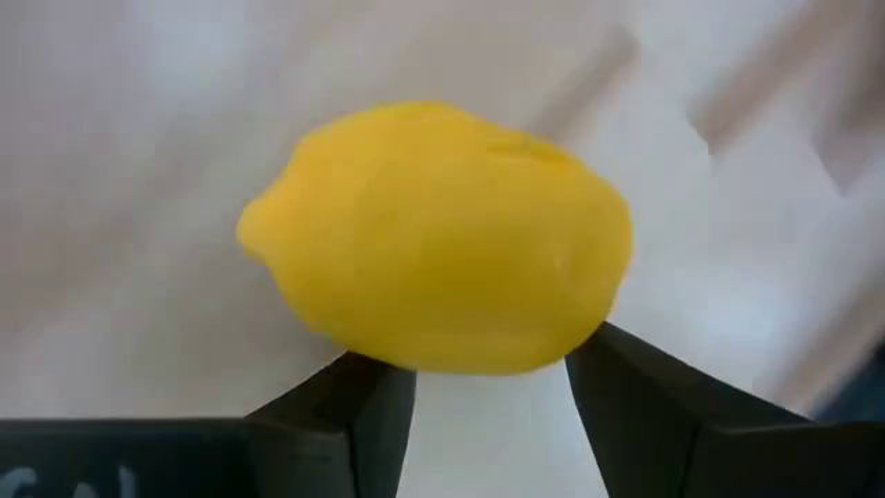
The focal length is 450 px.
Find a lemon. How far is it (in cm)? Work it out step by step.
Position in the image: (443, 263)
Endpoints: (391, 363), (477, 119)
Size in the image = √((477 − 391)² + (363 − 119)²) = 259 px
Real size ≈ 4.9 cm
Distance from the camera = focal length × real size ÷ size in the image = 450 × 4.9 ÷ 259 = 8.5 cm
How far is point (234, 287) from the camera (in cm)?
10.0
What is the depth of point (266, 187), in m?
0.098
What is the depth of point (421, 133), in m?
0.084
